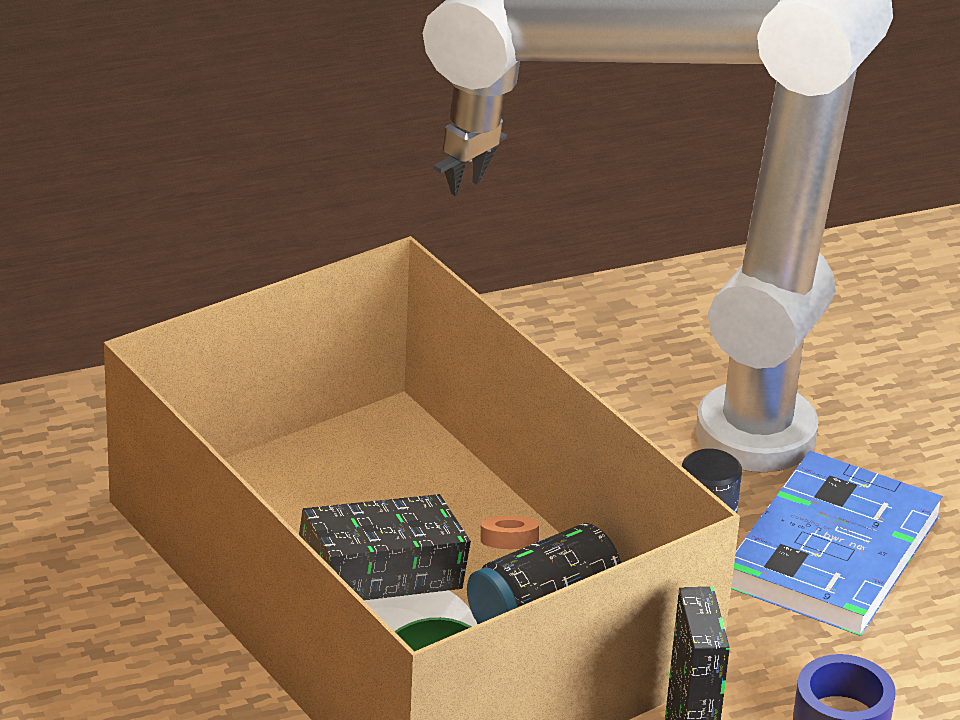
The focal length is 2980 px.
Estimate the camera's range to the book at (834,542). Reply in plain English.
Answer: Judging by eye, the book at (834,542) is 3.30 m from the camera.
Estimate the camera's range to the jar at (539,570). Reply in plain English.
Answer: Judging by eye, the jar at (539,570) is 3.15 m from the camera.
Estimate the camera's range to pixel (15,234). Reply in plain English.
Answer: Judging by eye, pixel (15,234) is 5.21 m from the camera.
